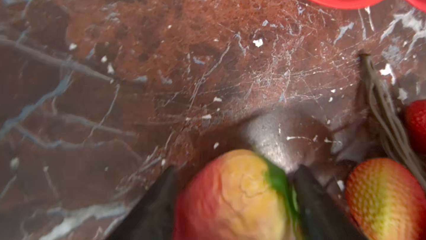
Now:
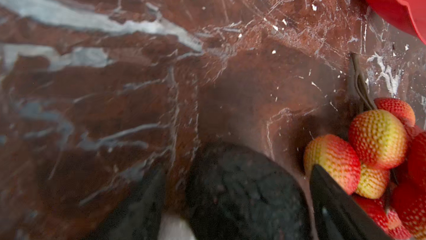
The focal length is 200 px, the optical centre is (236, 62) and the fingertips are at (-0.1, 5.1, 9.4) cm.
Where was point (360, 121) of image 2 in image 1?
[352, 185]
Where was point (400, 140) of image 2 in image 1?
[404, 225]
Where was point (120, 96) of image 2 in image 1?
out of view
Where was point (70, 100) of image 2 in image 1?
out of view
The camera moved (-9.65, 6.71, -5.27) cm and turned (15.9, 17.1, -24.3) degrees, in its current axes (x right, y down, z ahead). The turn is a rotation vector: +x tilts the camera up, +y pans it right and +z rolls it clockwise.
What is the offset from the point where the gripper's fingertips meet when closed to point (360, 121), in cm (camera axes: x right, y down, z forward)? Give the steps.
Match in image 1: (352, 185)
Lens distortion: small
With the camera's turn undone = (352, 185) rotated by (-15.9, -17.1, 24.3) degrees = (223, 296)
Parallax in y = 296 - 121 = 175 px
Pixels from centre = 296 - 62 = 234 px
Depth = (focal length * move down - pixels from centre * move ahead) / parallax = (200 * 6.71 - 234 * (-5.27)) / 175 = (1342 - (-1233.18)) / 175 = 2575.18 / 175 = 14.7 cm
Right of the camera ≈ 9.1 cm
Down from the camera ≈ 4.1 cm
From the fingertips = (right, down, depth) - fingertips = (9.1, 4.1, 14.7) - (-0.1, 5.1, 9.4) = (9.2, -1.0, 5.3) cm
Would the fingertips close on that exact spot? no
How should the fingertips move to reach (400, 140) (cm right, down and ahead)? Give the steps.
Match in image 1: (404, 225)
Lens distortion: small
With the camera's turn undone = (404, 225) rotated by (-15.9, -17.1, 24.3) degrees = (259, 366)
Parallax in y = 366 - 140 = 226 px
Pixels from centre = 366 - 62 = 304 px
Depth = (focal length * move down - pixels from centre * move ahead) / parallax = (200 * 6.71 - 304 * (-5.27)) / 226 = (1342 - (-1602.08)) / 226 = 2944.08 / 226 = 13.0 cm
Right of the camera ≈ 10.7 cm
Down from the camera ≈ 4.7 cm
From the fingertips = (right, down, depth) - fingertips = (10.7, 4.7, 13.0) - (-0.1, 5.1, 9.4) = (10.8, -0.4, 3.6) cm
Would the fingertips close on that exact spot? no
